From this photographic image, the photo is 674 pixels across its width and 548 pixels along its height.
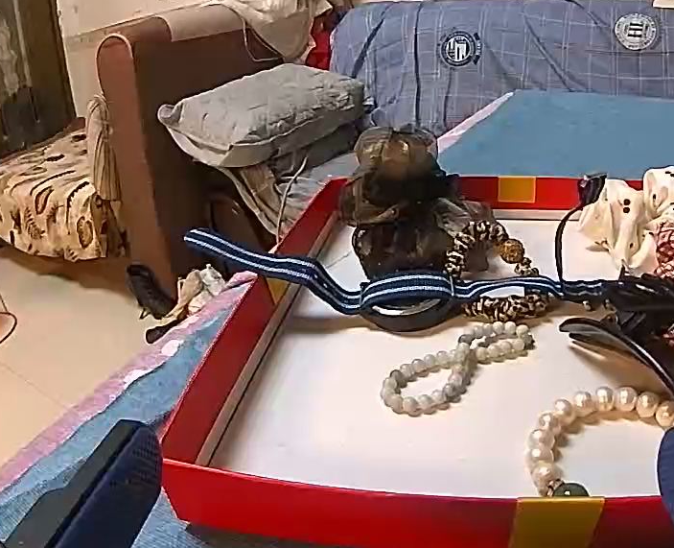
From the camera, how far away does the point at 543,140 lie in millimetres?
565

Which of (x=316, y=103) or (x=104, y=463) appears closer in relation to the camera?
(x=104, y=463)

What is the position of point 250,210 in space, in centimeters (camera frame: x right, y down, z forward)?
(-27.3, -19.7, 184.0)

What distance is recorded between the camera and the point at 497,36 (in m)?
1.738

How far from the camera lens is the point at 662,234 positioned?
0.880 feet

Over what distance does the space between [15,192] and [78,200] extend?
0.593m

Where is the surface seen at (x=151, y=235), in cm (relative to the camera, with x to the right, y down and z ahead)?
(-62.0, -12.3, 190.0)

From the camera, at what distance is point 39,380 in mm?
1771

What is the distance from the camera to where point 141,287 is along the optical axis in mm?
1994

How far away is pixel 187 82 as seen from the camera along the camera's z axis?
1.779 metres

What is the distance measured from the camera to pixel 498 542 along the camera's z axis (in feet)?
0.531

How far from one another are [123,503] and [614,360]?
0.705 feet

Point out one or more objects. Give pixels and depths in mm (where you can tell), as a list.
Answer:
- red tray (321, 501): 169 mm
- white dotted scrunchie (647, 208)
- dark mesh hair flower (403, 189)
- striped blue headband (273, 271): 292 mm
- leopard-print band (494, 251)

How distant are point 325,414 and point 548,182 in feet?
0.756

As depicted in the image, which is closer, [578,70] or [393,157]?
[393,157]

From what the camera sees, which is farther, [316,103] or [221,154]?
[316,103]

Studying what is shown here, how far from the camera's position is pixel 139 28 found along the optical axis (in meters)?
1.603

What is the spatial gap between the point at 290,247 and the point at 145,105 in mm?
1525
